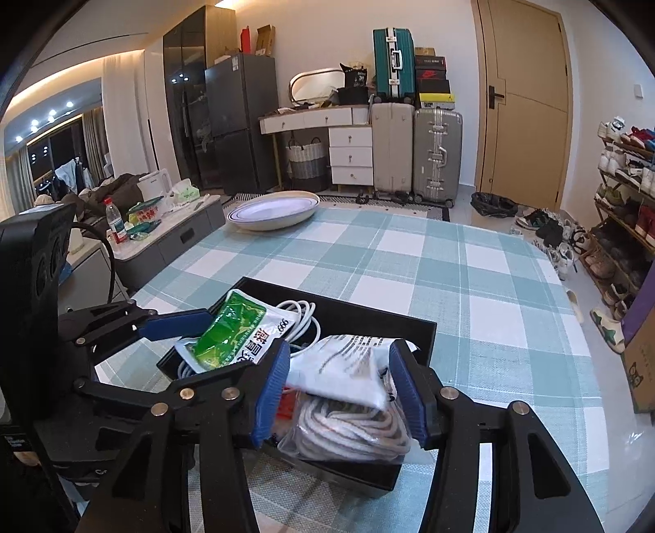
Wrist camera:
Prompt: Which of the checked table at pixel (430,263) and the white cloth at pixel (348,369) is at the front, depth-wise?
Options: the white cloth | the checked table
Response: the white cloth

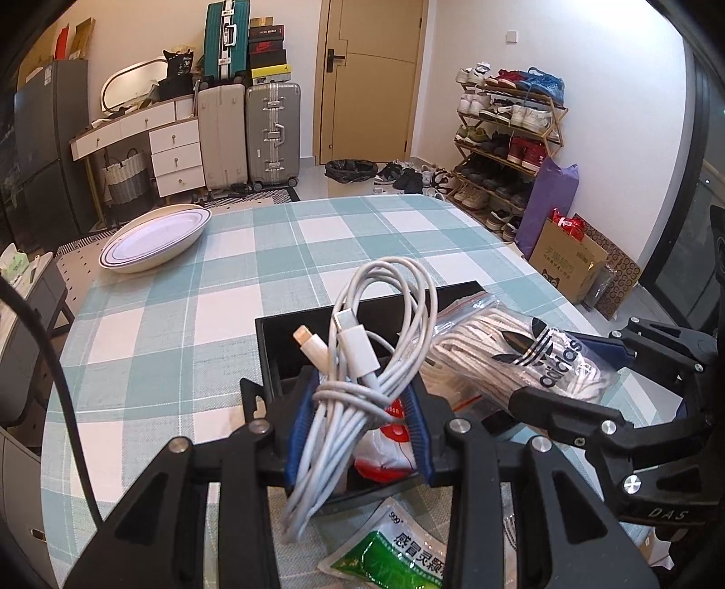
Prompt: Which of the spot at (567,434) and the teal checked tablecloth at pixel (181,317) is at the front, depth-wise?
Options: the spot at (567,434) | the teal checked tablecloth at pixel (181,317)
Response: the spot at (567,434)

